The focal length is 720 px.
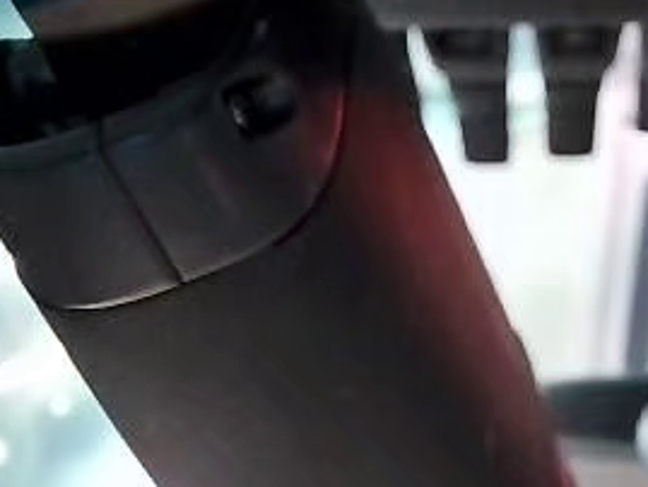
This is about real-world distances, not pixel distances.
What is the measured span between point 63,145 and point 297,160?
0.017 metres

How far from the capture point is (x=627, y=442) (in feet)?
0.758

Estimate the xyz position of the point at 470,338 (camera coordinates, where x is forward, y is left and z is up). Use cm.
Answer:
(6.8, -1.4, -0.9)

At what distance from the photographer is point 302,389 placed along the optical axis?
0.216ft

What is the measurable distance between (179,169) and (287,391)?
2.1cm

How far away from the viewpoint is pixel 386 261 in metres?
0.063

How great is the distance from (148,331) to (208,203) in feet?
0.042

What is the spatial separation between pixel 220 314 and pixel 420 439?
0.022 m

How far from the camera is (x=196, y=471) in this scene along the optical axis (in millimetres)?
70

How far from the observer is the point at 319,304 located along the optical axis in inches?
2.46

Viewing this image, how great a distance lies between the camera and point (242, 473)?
0.070 m

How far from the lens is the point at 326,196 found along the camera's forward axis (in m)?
0.059

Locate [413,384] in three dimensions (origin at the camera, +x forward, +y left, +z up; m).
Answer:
(0.066, -0.008, -0.013)

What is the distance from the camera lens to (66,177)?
0.060 meters

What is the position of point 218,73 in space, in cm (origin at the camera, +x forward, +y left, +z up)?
(5.7, 0.7, 1.3)

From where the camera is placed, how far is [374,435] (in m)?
0.067
